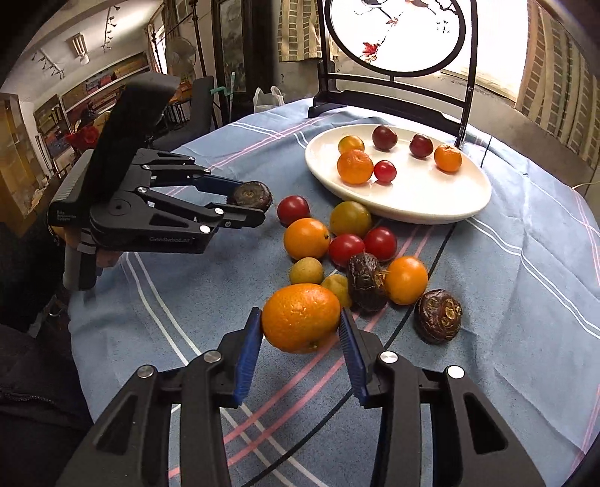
Q1. Which is closer to the camera if you compare the surface at x=446, y=333 and the orange at pixel x=301, y=317?
A1. The orange at pixel x=301, y=317 is nearer.

Q2. please estimate depth for the surface at x=426, y=206
Roughly is fine.
A2. Somewhere near 23 cm.

Q3. the surface at x=284, y=150 further than 60 cm from cam
Return a boolean.
A3. false

Q4. Find the real distance, not the image one, between the surface at x=377, y=166 and the orange at pixel x=301, y=317. Roughly is fine.
A4. The distance is about 22 cm.

Q5. I want to know how far the surface at x=307, y=111 is from the camera. Roughly is fine.
A5. 51 cm or so.

Q6. how far is it the surface at x=426, y=206 to the surface at x=284, y=150
Roughly is fine.
A6. Just about 23 cm.

